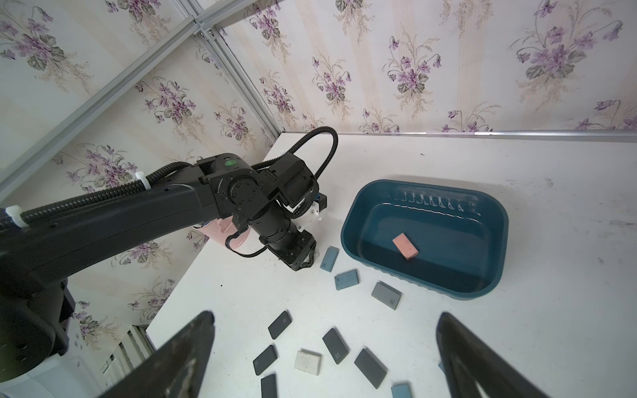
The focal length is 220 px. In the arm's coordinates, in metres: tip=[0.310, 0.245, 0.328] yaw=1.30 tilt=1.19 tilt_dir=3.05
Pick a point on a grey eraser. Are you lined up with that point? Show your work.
Grey eraser: at (383, 292)
Spot straight below the gripper: (415, 374)
Offset right in the picture: about -0.024 m
Offset up in the picture: about 0.110 m
Picture right, in the arm's axes = (cos(yaw), sin(yaw)) = (cos(1.30), sin(1.30)) = (0.267, 0.964)
Picture up, in the arm's axes = (-sin(yaw), cos(yaw)) = (-0.964, 0.267)
Move = offset right * picture right + offset up * picture up = -0.024 * (0.267, 0.964) + 0.110 * (-0.964, 0.267) = (-0.112, 0.006) m
Target = tip + move = (0.310, 0.245) + (-0.112, 0.006) = (0.198, 0.251) m
Length of the move = sqrt((-0.112)^2 + 0.006^2) = 0.112 m
Lined up (within 0.02 m)? 0.112 >= 0.02, so no
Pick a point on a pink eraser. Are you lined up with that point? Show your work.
Pink eraser: at (401, 242)
Spot straight below the gripper: (415, 374)
Offset right in the picture: about 0.024 m (as if seen from straight overhead; perspective puts the point's pixel left of the landing spot)
Offset up in the picture: about 0.186 m
Picture right, in the arm's axes = (cos(yaw), sin(yaw)) = (cos(1.30), sin(1.30)) = (0.267, 0.964)
Picture up, in the arm's axes = (-sin(yaw), cos(yaw)) = (-0.964, 0.267)
Move = offset right * picture right + offset up * picture up = 0.024 * (0.267, 0.964) + 0.186 * (-0.964, 0.267) = (-0.173, 0.073) m
Target = tip + move = (0.310, 0.245) + (-0.173, 0.073) = (0.137, 0.318) m
Length of the move = sqrt((-0.173)^2 + 0.073^2) = 0.188 m
Lined up (within 0.02 m)? 0.188 >= 0.02, so no
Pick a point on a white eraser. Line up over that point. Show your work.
White eraser: at (308, 361)
Spot straight below the gripper: (415, 374)
Offset right in the picture: about -0.170 m
Offset up in the picture: about 0.020 m
Picture right, in the arm's axes = (cos(yaw), sin(yaw)) = (cos(1.30), sin(1.30)) = (0.267, 0.964)
Picture up, in the arm's axes = (-sin(yaw), cos(yaw)) = (-0.964, 0.267)
Move = offset right * picture right + offset up * picture up = -0.170 * (0.267, 0.964) + 0.020 * (-0.964, 0.267) = (-0.065, -0.159) m
Target = tip + move = (0.310, 0.245) + (-0.065, -0.159) = (0.245, 0.086) m
Length of the move = sqrt((-0.065)^2 + (-0.159)^2) = 0.172 m
Lined up to begin with (within 0.02 m)? 0.172 >= 0.02, so no
